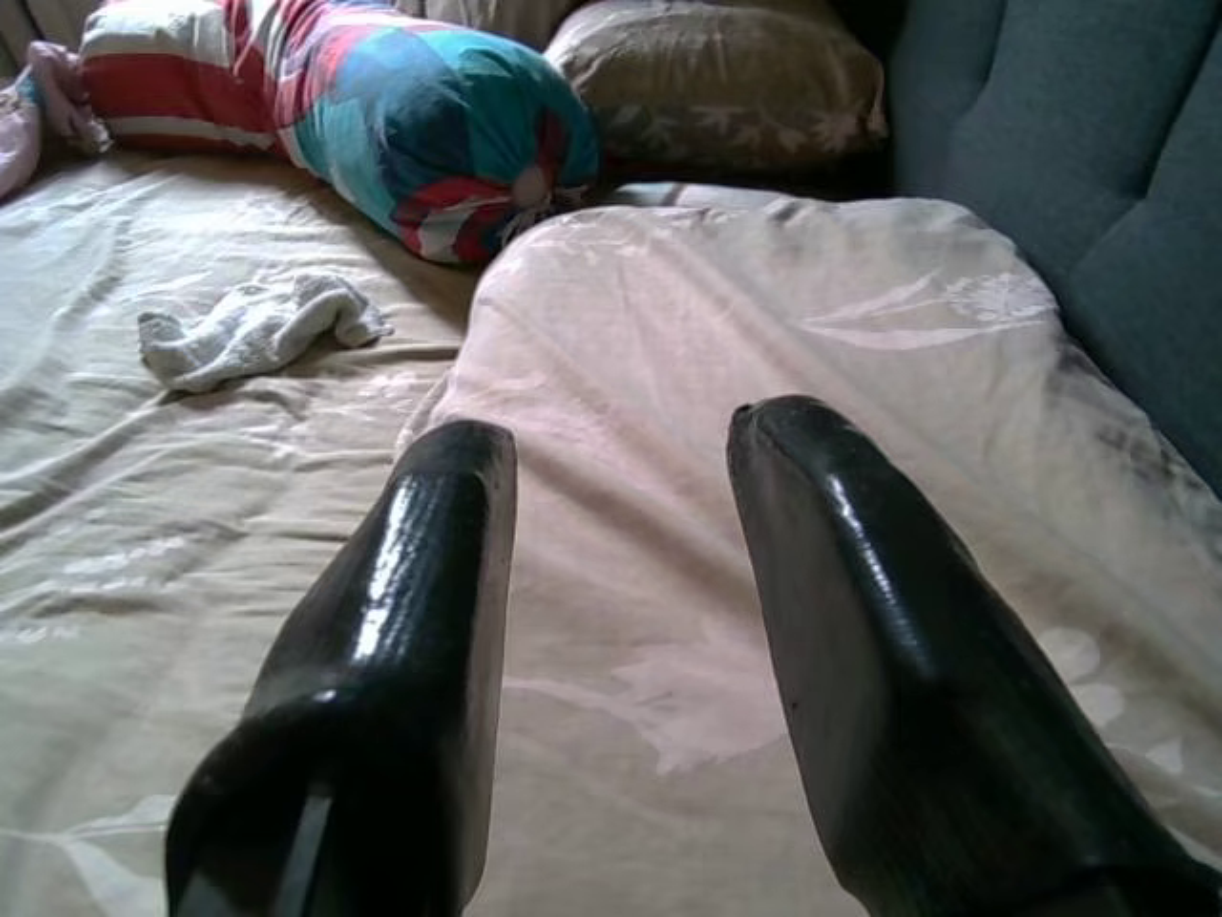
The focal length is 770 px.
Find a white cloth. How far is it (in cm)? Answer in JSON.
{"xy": [260, 327], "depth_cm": 63.2}
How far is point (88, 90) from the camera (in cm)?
101.3
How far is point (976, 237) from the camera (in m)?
0.47
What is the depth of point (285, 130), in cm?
86.0
